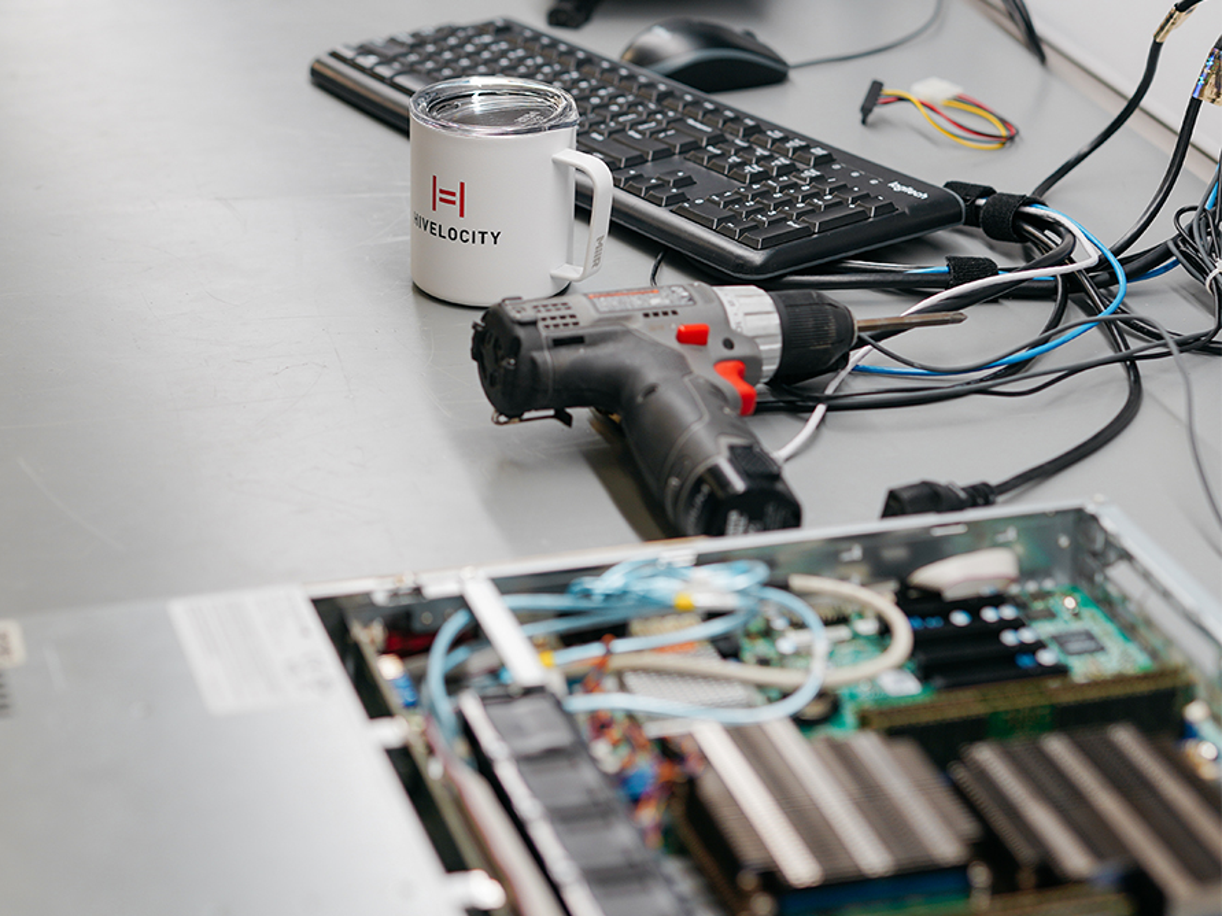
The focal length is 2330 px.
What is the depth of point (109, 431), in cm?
116.9
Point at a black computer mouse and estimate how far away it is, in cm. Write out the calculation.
Position in the image: (705, 55)
Endpoints: (628, 43), (786, 70)
Size in the image = √((786 - 628)² + (70 - 43)²) = 160 px
True size ≈ 10.8 cm
Depth = focal length × true size / size in the image = 2330 × 10.8 / 160 = 157.3 cm
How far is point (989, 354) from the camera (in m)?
1.26
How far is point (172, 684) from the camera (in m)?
0.95
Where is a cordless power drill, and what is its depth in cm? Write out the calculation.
Position in the image: (674, 383)
Endpoints: (473, 353), (960, 317)
Size in the image = √((960 - 473)² + (353 - 317)²) = 488 px
True size ≈ 23.9 cm
Depth = focal length × true size / size in the image = 2330 × 23.9 / 488 = 114.1 cm
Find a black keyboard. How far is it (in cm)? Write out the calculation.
Position in the image: (668, 154)
Endpoints: (336, 50), (953, 222)
Size in the image = √((953 - 336)² + (222 - 50)²) = 641 px
True size ≈ 37.9 cm
Depth = focal length × true size / size in the image = 2330 × 37.9 / 641 = 137.8 cm
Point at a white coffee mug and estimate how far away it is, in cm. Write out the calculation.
Position in the image: (498, 191)
Endpoints: (487, 78), (509, 295)
Size in the image = √((509 - 487)² + (295 - 78)²) = 218 px
True size ≈ 11.7 cm
Depth = focal length × true size / size in the image = 2330 × 11.7 / 218 = 125.1 cm
